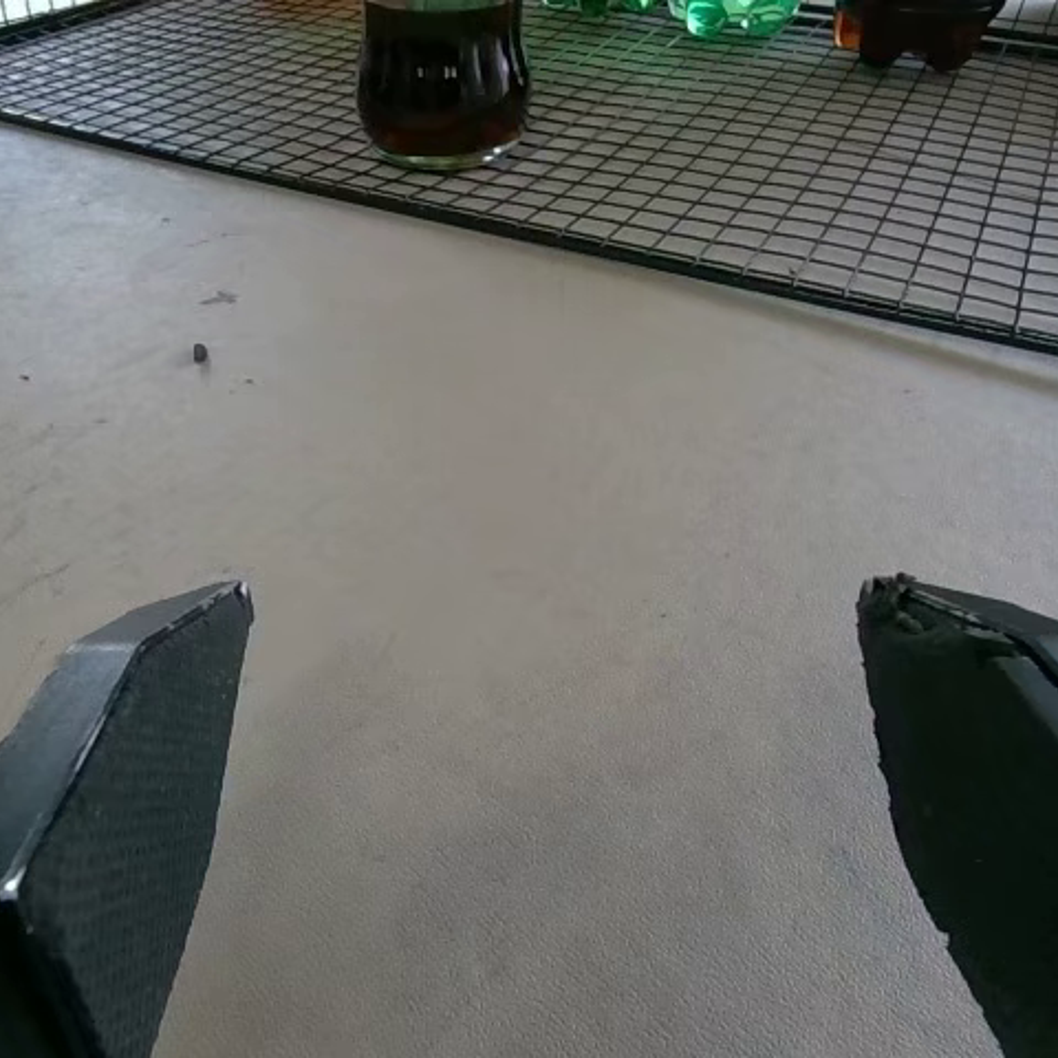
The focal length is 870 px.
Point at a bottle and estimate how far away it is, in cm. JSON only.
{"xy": [444, 71], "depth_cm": 26.0}
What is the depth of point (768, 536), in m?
0.161
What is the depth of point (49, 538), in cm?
16.4
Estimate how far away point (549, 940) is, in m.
0.108
